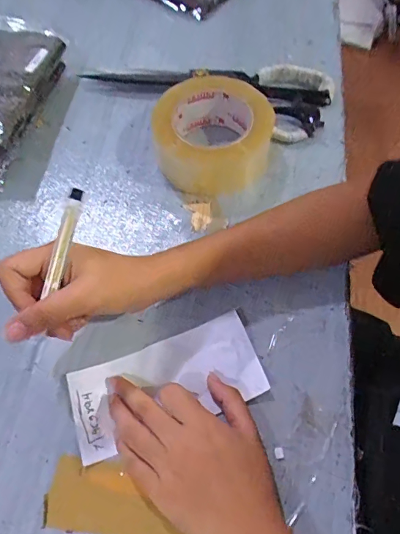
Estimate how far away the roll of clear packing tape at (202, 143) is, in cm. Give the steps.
Endpoints: (151, 125), (274, 125)
Real size ≈ 12.7 cm
Size in the image = 274 − 151 = 123 px
Focal length ≈ 420 px
Distance from the camera = focal length × real size ÷ size in the image = 420 × 12.7 ÷ 123 = 43.4 cm
